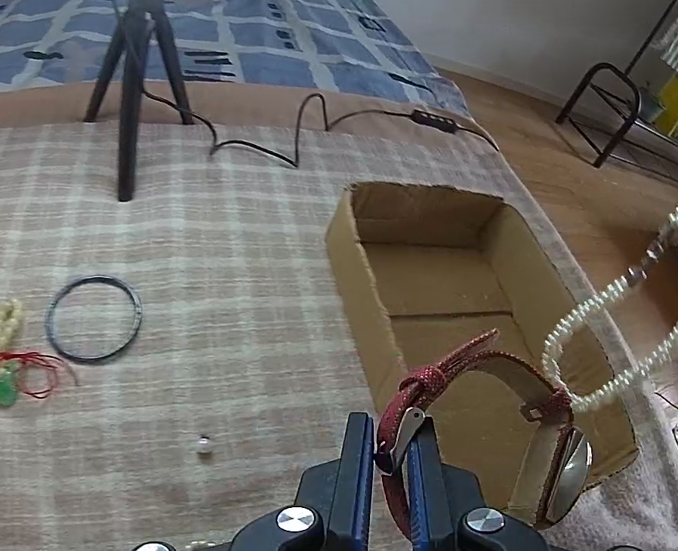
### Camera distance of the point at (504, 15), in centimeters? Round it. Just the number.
161

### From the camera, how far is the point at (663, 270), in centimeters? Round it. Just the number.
128

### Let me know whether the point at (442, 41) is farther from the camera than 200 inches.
No.

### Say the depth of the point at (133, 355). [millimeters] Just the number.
279

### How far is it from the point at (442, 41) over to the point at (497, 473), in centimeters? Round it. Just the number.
180

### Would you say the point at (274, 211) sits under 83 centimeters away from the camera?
Yes.

